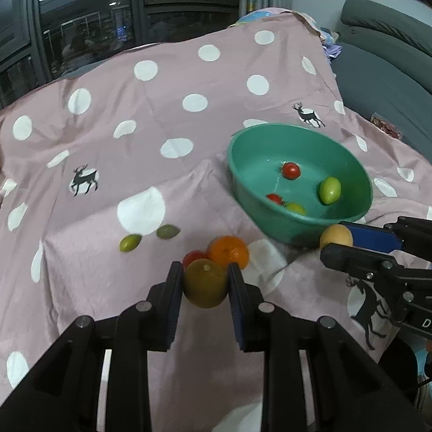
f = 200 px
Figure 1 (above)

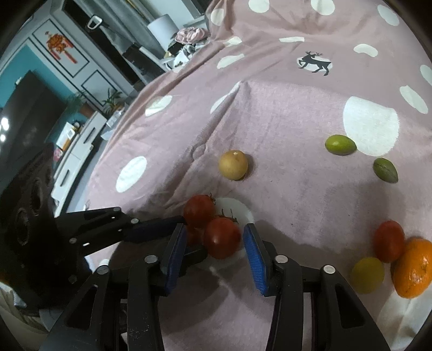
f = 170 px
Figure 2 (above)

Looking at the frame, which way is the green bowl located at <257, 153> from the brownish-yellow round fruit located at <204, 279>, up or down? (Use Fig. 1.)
Up.

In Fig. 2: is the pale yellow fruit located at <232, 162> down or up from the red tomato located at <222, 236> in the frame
Up.

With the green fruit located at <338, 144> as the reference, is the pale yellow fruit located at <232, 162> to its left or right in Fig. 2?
Left.

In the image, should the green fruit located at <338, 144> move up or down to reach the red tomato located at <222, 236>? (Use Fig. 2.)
Down.

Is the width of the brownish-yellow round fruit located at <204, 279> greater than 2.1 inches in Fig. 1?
No.

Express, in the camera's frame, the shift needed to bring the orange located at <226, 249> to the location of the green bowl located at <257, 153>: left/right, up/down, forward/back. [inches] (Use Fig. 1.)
2.5 inches to the right; 5.5 inches up; 4.3 inches forward.

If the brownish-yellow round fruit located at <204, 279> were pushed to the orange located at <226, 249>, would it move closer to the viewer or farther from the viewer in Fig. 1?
Farther.

